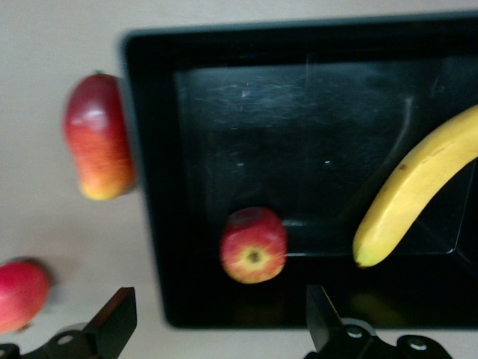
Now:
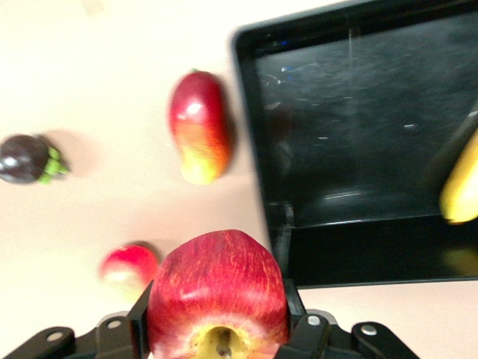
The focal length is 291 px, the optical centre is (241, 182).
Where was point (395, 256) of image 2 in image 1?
[300, 298]
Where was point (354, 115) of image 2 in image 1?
[273, 145]
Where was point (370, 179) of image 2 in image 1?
[286, 213]
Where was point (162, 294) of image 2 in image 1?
moved
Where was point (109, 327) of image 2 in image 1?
on the gripper
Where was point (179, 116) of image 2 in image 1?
[74, 121]
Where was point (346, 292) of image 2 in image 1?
hidden
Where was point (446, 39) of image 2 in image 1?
[364, 82]
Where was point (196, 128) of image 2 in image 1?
[92, 137]
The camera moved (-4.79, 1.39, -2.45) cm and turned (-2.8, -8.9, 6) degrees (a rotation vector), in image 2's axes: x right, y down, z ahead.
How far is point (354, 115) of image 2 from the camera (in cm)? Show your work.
Same point in image 1: (273, 145)
Lens distortion: small
Corrected for the turn = (273, 145) rotated by (2.8, 8.9, -6) degrees = (315, 123)
Parallax in x = 315 − 354 = -39 px
Pixels from centre = 315 − 241 = 74 px
Depth = (focal length × move right − pixels from centre × move ahead) / parallax = (291 × (-4.79) − 74 × (-2.45)) / (-39) = (-1393.89 − (-181.3)) / (-39) = -1212.59 / (-39) = 31.1 cm
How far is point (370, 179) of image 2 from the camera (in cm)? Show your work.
Same point in image 1: (286, 213)
Lens distortion: small
Corrected for the turn = (286, 213) rotated by (2.8, 8.9, -6) degrees = (336, 192)
Parallax in x = 336 − 370 = -34 px
Pixels from centre = 336 − 241 = 95 px
Depth = (focal length × move right − pixels from centre × move ahead) / parallax = (291 × (-4.79) − 95 × (-2.45)) / (-34) = (-1393.89 − (-232.75)) / (-34) = -1161.14 / (-34) = 34.2 cm
